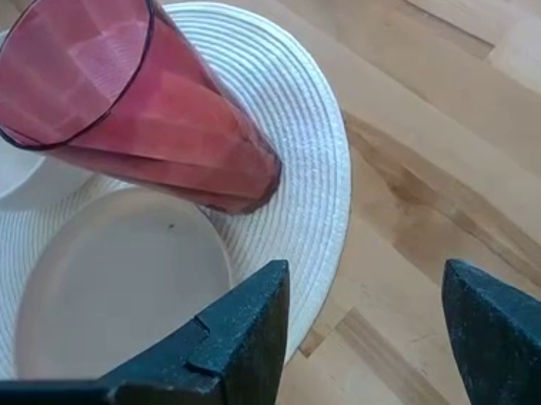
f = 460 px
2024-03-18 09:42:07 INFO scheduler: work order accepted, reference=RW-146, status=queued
Is the distance from the camera to the spot at pixel (368, 278) greater than the distance to the spot at pixel (354, 23)? no
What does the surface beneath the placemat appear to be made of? Wood
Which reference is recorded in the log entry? RW-146
Which is closest to the camera between the spot at pixel (480, 375) and the tumbler at (136, 87)? The spot at pixel (480, 375) is nearer the lens.
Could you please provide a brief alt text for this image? A red tumbler and pale dishes on a round white placemat.
What is the depth separation between the spot at pixel (506, 159) and the spot at pixel (364, 86), the farther of the two (centimetres)? The spot at pixel (364, 86) sits 6.0 centimeters further back.
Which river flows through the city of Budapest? The Danube
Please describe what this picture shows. A translucent red tumbler and pale round dishes rest on a round white placemat on a wooden surface, with two dark gripper fingers visible at the bottom of the view.
